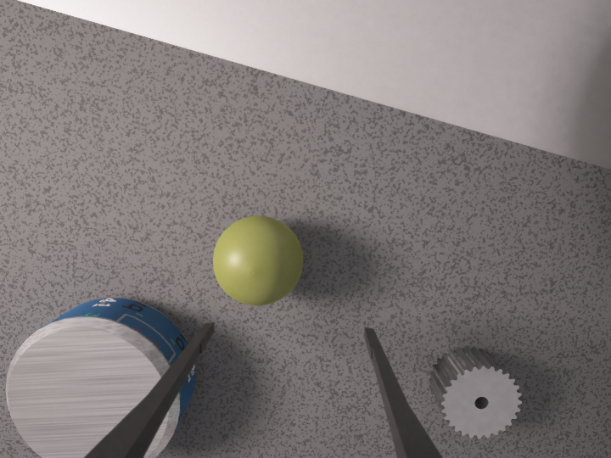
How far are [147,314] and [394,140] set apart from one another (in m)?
0.155

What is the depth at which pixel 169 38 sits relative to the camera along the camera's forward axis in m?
0.191

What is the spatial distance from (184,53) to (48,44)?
6.7cm

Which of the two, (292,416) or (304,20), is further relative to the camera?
(292,416)

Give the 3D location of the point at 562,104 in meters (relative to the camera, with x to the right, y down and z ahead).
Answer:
(0.129, -0.062, 0.194)

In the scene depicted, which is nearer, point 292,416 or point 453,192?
point 453,192

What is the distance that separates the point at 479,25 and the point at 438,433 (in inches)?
8.70

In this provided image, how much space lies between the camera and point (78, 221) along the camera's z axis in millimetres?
206

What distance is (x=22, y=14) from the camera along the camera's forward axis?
18.9 centimetres

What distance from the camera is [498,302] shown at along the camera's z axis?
0.692ft

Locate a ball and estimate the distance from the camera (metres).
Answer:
(258, 260), 0.165 metres

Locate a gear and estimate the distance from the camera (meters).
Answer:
(474, 392), 0.196 meters

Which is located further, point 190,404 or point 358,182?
point 190,404

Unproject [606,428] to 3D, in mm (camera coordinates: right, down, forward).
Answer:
(173, 115, 223)

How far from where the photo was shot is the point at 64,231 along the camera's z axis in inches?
8.14

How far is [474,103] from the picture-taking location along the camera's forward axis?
0.195 metres

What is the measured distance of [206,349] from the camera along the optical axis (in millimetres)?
217

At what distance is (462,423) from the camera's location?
199mm

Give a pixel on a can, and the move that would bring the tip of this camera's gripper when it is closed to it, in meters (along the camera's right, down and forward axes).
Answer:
[93,376], offset (-0.092, 0.024, 0.006)

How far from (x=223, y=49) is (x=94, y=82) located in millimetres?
67
